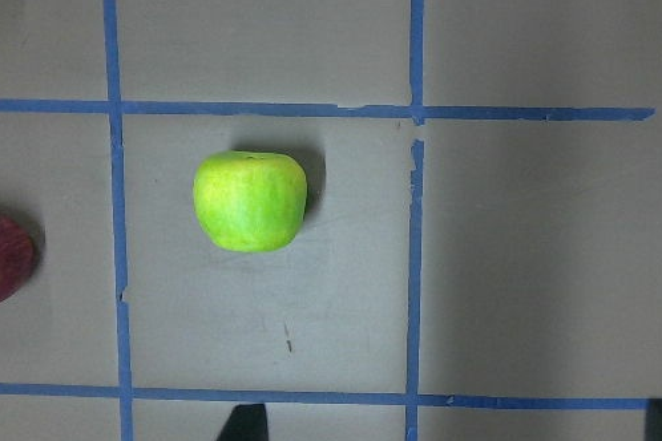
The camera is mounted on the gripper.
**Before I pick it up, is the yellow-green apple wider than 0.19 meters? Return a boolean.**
False

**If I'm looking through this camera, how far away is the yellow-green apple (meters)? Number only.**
0.421

